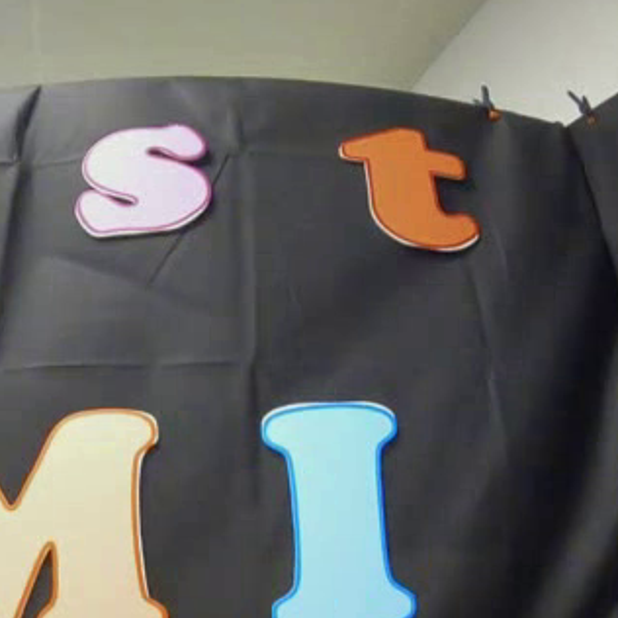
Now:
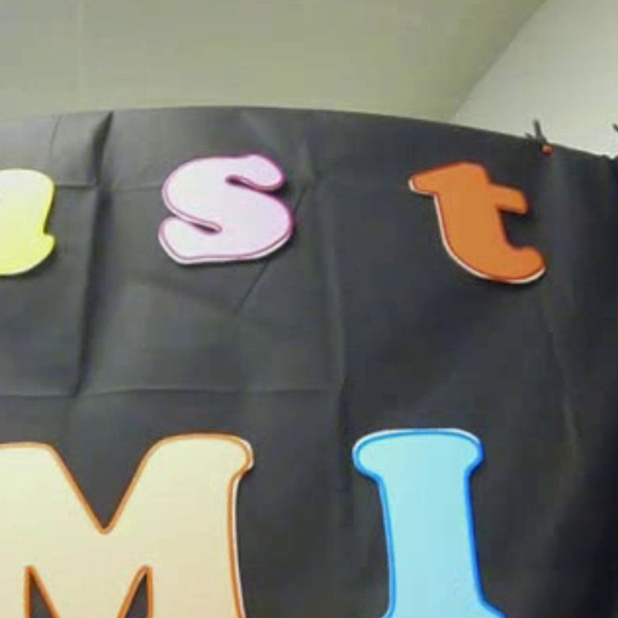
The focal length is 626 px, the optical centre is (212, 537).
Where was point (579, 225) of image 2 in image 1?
[521, 193]
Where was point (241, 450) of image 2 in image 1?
[147, 425]
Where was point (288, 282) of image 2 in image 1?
[203, 253]
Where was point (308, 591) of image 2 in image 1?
[212, 567]
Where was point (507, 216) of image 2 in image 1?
[442, 182]
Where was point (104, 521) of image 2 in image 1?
[11, 497]
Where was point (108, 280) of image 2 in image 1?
[24, 256]
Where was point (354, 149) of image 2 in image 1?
[283, 117]
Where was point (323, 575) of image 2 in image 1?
[228, 551]
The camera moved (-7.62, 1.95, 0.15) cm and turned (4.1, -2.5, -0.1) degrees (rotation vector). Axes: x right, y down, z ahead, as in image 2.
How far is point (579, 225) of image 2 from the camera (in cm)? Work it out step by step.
Match in image 1: (521, 193)
Lens distortion: too large to triangulate
Estimated depth ≈ 74.3 cm
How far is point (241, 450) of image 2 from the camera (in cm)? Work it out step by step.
Match in image 1: (147, 425)
Lens distortion: too large to triangulate
Estimated depth ≈ 70.1 cm
